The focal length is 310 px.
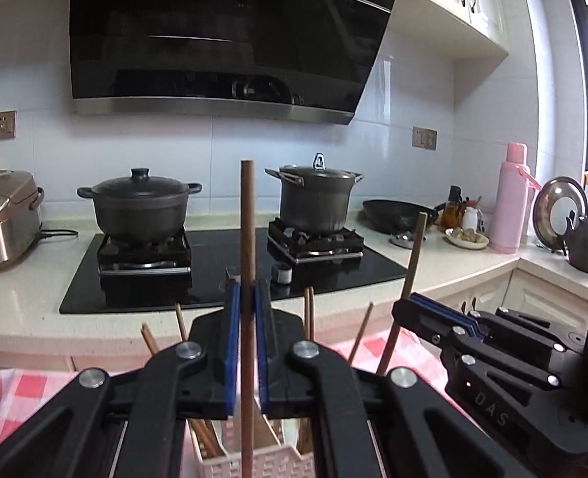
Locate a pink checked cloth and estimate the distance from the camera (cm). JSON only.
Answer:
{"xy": [10, 392], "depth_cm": 32.1}

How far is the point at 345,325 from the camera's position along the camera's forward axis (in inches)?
24.13

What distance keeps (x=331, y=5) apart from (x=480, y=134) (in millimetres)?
1009

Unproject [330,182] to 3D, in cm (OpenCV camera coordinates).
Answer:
(9.1, -13.7, 76.9)

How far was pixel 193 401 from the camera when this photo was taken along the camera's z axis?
6.8 centimetres

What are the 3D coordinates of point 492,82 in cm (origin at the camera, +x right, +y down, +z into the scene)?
(98.2, -69.9, 114.4)

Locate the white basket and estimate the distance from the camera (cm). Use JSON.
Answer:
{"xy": [259, 473], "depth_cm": 25.1}

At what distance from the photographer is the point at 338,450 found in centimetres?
5.3

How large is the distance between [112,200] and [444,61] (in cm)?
158.6

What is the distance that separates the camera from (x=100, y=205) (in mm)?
583

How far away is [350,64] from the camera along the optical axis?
0.87 meters

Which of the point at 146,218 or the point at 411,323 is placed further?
the point at 146,218

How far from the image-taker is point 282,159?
42.88 inches

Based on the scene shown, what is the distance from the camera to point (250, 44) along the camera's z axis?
0.73 m

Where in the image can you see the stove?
[233, 263]

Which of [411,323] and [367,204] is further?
[367,204]

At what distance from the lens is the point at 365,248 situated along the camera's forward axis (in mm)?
928

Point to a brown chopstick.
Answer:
(247, 233)

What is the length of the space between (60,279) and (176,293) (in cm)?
27.9

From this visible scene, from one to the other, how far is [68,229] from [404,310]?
3.260 feet

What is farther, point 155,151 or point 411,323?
point 155,151
